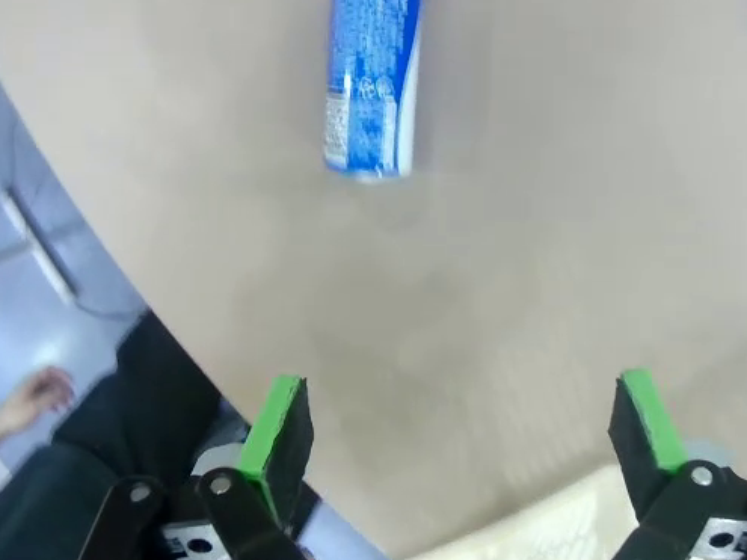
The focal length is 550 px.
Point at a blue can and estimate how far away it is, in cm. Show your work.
Pixel: (375, 61)
Edges: (327, 57), (418, 62)
Size in pixels = sqrt((418 - 327)^2 + (62 - 57)^2) = 91 px
Real size ≈ 5.2 cm
Distance from the camera = focal length * real size / size in pixels = 550 * 5.2 / 91 = 31.4 cm
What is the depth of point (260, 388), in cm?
42.5
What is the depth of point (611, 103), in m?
0.309
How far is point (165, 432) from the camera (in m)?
0.686
